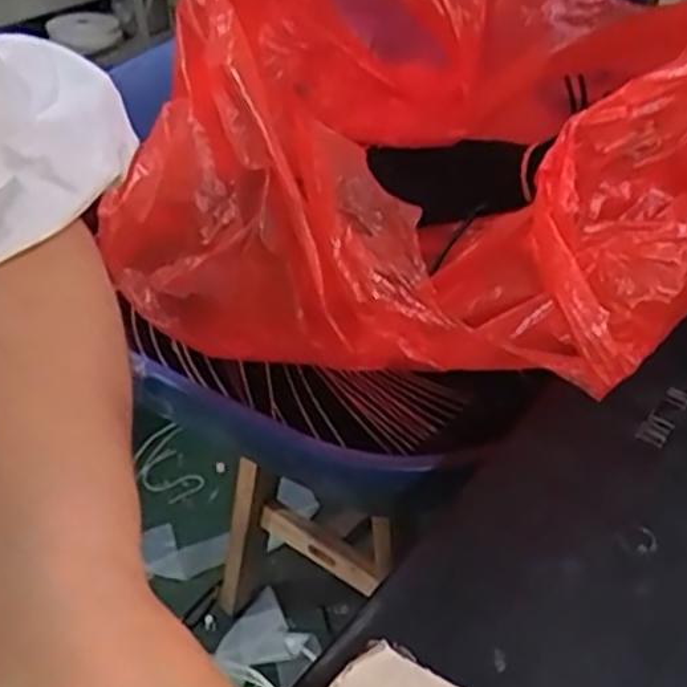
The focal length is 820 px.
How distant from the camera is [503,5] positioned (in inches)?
18.58

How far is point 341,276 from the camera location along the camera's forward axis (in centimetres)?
36.4

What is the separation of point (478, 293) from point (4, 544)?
0.228 m

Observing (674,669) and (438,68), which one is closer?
(674,669)

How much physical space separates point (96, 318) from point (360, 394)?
25.7 cm

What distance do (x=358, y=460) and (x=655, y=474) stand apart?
0.160 meters

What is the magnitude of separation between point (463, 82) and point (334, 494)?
256mm

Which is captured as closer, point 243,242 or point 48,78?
point 48,78

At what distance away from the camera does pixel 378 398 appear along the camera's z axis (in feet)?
1.690

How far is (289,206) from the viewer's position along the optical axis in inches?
15.10

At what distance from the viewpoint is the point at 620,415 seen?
370 millimetres

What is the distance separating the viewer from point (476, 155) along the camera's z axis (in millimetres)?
555

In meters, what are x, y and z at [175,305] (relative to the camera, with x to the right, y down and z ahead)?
(-0.082, -0.018, 0.423)

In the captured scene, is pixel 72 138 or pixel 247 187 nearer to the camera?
pixel 72 138

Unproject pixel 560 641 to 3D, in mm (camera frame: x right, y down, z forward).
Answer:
(74, 102, 270)

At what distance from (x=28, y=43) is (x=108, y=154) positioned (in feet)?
0.247

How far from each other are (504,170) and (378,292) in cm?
22.8

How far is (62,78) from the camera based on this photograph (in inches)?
13.39

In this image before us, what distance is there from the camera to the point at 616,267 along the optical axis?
275mm

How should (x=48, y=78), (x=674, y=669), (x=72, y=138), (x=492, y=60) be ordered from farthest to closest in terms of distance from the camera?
1. (x=492, y=60)
2. (x=48, y=78)
3. (x=72, y=138)
4. (x=674, y=669)

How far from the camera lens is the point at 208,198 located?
43.3 centimetres

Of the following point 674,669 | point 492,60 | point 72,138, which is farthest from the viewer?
point 492,60

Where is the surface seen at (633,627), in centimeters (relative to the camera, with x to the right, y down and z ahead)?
(10.2, 10.0, 27.4)
